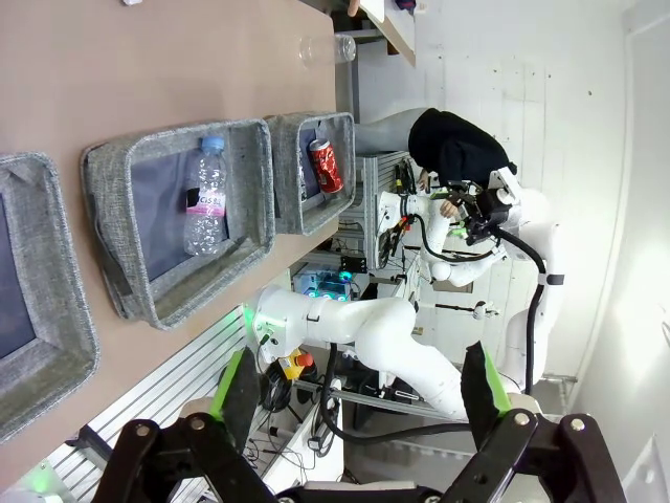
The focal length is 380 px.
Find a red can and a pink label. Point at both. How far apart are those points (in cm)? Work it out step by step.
Red can: at (321, 152), depth ≈ 83.5 cm
Pink label: at (210, 204), depth ≈ 50.0 cm
Offset across the image ≈ 21.4 cm
Depth offset = 83.5 - 50.0 = 33.5 cm
Straight-line distance = √(offset across the image² + depth offset²) = √(21.4² + 33.5²) = 39.8 cm
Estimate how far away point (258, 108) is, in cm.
65.4
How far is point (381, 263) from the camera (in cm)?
215.9
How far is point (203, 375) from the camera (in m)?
0.807
